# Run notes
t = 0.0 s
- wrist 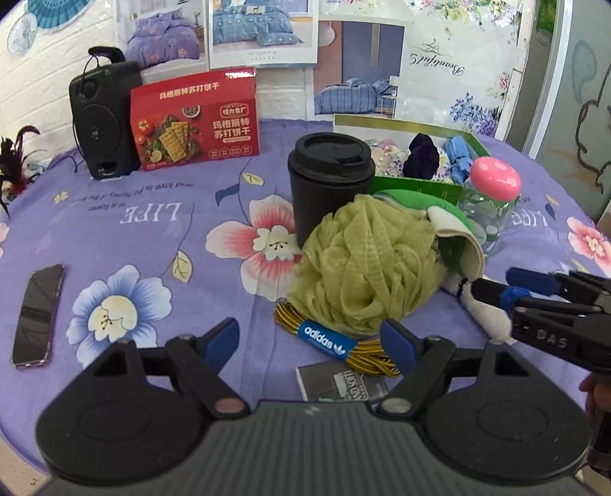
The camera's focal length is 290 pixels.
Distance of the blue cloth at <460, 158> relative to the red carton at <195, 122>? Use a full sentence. Taking depth into account, the red carton at <195, 122> and the blue cloth at <460, 158> are 46.2 cm apart.
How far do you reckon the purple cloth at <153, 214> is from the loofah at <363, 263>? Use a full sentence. The distance of the purple cloth at <153, 214> from the loofah at <363, 263> is about 32.1 cm.
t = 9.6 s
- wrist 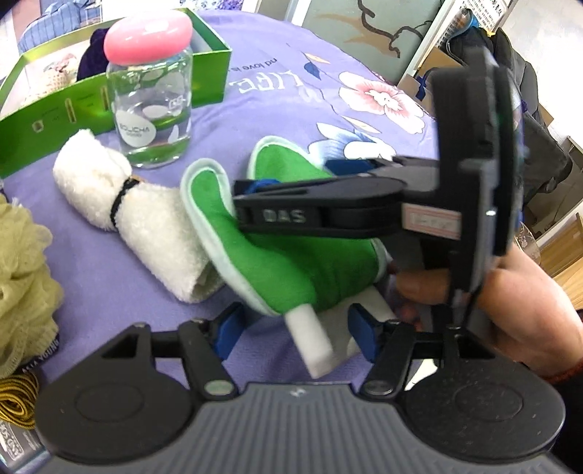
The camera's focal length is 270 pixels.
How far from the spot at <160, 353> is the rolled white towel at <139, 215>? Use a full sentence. A string stretched from the rolled white towel at <139, 215> to the spot at <160, 353> would measure 9.5 cm.
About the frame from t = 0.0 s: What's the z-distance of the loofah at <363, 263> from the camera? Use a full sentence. Looking through the camera, the loofah at <363, 263> is about 18.5 cm away.
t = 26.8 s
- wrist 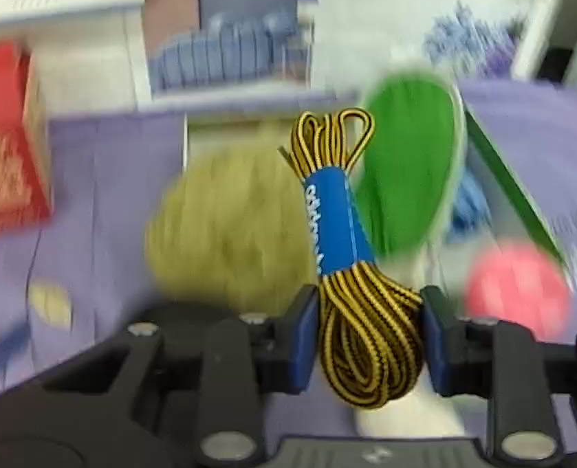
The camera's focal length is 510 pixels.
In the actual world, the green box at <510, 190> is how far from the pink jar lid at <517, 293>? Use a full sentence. The 3D distance between the green box at <510, 190> and the pink jar lid at <517, 293> comes to 18.2 cm.
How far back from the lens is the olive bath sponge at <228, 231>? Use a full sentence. The olive bath sponge at <228, 231> appears at a camera distance of 28.4 cm.
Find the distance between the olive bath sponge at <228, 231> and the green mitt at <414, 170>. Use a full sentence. The segment joining the olive bath sponge at <228, 231> and the green mitt at <414, 170> has a length of 15.2 cm.
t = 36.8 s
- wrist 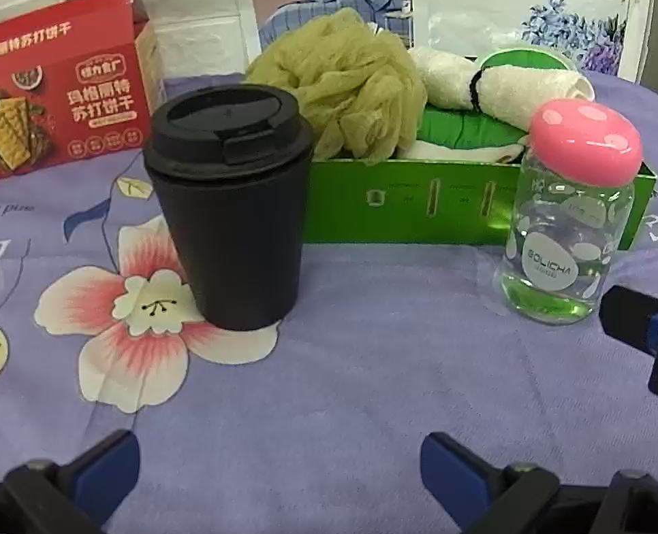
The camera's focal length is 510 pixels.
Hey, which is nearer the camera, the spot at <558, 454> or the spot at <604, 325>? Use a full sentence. Between the spot at <558, 454> and the spot at <604, 325>, the one that comes first in depth is the spot at <604, 325>.
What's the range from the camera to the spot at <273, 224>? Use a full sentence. The spot at <273, 224> sits 24.5 cm from the camera.
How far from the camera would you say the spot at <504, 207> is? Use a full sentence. The distance between the lens and the spot at <504, 207> is 32.7 cm.
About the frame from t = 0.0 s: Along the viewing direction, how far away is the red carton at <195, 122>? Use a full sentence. The range from the camera to the red carton at <195, 122> is 41.3 cm.
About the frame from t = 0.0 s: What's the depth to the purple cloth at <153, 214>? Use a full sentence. Relative to the camera, the purple cloth at <153, 214> sits at a depth of 35.8 cm.
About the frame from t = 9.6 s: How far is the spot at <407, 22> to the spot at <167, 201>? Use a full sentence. Taking depth into account, the spot at <407, 22> and the spot at <167, 201> are 114.7 cm apart.
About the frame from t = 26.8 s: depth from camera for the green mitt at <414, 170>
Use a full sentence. The distance from the camera to the green mitt at <414, 170> comes out to 36.0 cm.
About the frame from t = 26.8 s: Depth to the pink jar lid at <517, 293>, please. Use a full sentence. The camera sees the pink jar lid at <517, 293> at a depth of 26.5 cm.
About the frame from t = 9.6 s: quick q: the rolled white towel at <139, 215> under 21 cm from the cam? yes
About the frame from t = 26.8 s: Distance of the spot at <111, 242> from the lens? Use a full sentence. The range from the camera to the spot at <111, 242> is 41.9 cm.
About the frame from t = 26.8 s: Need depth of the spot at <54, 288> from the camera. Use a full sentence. The spot at <54, 288> has a depth from the camera of 38.2 cm.
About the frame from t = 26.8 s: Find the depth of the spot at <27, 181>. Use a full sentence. The z-distance from the camera to the spot at <27, 181> is 39.2 cm.
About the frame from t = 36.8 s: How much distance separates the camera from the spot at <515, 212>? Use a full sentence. Along the camera's viewing axis, the spot at <515, 212> is 28.8 cm out.
